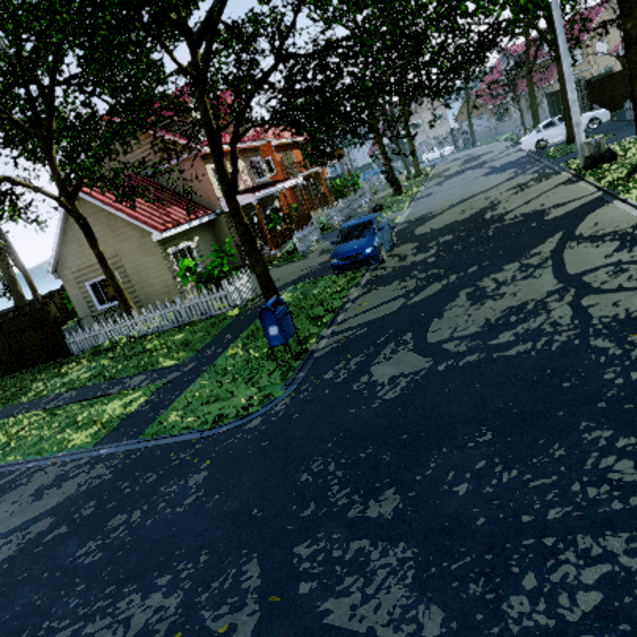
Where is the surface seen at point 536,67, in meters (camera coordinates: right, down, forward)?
(26.97, -31.26, 68.33)

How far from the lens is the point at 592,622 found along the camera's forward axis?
11.2 feet

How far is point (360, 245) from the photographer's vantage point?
16.6 meters

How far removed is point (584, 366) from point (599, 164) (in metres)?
16.0

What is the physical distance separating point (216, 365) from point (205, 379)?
0.90 m

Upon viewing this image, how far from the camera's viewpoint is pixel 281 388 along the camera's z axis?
9.25 metres

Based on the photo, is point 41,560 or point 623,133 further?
point 623,133

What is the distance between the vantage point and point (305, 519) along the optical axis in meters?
5.37

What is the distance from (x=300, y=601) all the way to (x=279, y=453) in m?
2.76

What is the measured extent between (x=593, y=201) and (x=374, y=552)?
13.8 meters

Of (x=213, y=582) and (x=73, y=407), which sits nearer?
(x=213, y=582)

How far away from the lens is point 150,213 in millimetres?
21971

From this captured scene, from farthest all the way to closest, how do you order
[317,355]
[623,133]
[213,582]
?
1. [623,133]
2. [317,355]
3. [213,582]

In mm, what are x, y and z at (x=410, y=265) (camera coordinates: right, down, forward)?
(2644, -1503, 15301)

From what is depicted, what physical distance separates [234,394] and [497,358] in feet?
16.1

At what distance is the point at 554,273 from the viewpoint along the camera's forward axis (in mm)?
10329

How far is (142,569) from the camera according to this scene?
5.39 meters

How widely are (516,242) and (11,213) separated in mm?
13675

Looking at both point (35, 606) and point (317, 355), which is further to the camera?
point (317, 355)

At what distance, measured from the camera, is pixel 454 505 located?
4889 millimetres

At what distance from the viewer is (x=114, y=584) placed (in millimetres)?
5297

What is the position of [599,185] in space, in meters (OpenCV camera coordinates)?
(8.49, -3.99, 16.59)

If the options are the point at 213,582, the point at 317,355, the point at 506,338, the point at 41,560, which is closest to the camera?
the point at 213,582
